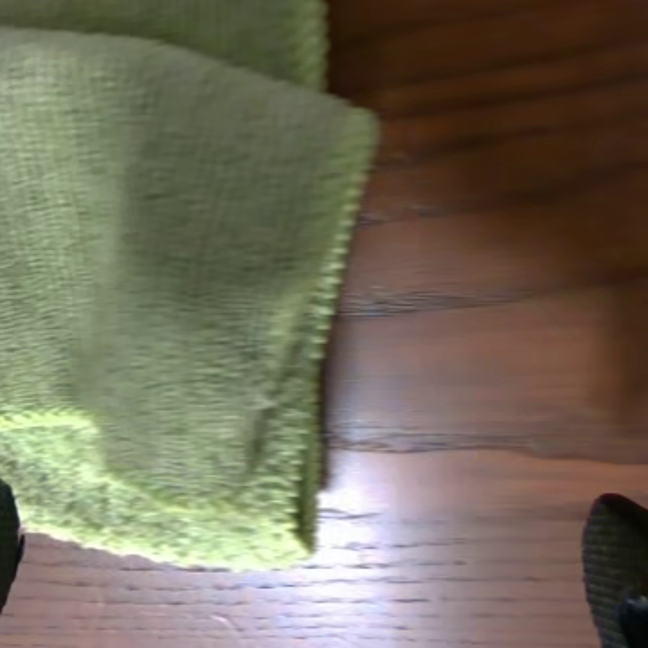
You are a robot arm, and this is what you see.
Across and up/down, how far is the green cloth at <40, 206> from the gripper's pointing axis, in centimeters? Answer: Move 4.9 centimeters left and 4.5 centimeters up.
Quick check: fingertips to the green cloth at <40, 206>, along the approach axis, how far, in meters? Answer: Roughly 0.037 meters ahead of the tips.
